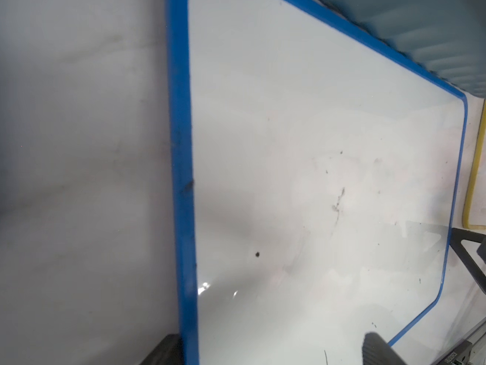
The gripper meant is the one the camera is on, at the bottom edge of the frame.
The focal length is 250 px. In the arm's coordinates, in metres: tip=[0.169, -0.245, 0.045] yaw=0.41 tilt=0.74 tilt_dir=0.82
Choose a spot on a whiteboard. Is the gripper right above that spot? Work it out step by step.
Whiteboard: pixel (306, 183)
Spot straight below the gripper: (233, 310)
Offset right in the picture: about 0.044 m
Offset up in the picture: about 0.054 m
Picture right, in the arm's axes = (cos(yaw), sin(yaw)) = (cos(0.41), sin(0.41)) = (0.917, 0.399)
Picture up, in the arm's axes = (-sin(yaw), cos(yaw)) = (-0.399, 0.917)
Move = offset right * picture right + offset up * picture up = 0.044 * (0.917, 0.399) + 0.054 * (-0.399, 0.917) = (0.019, 0.067) m
Goal = tip + move = (0.169, -0.245) + (0.019, 0.067) = (0.188, -0.178) m
Length of the move = sqrt(0.019^2 + 0.067^2) = 0.070 m
Lined up (within 0.02 m)? 0.070 >= 0.02, so no
